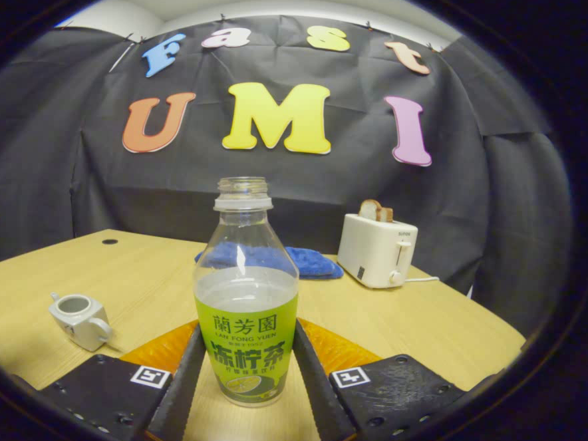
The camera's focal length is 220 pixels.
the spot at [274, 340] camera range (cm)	10.1
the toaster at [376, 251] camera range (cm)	43.2
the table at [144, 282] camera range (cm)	31.2
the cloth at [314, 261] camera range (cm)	51.5
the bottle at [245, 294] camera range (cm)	9.5
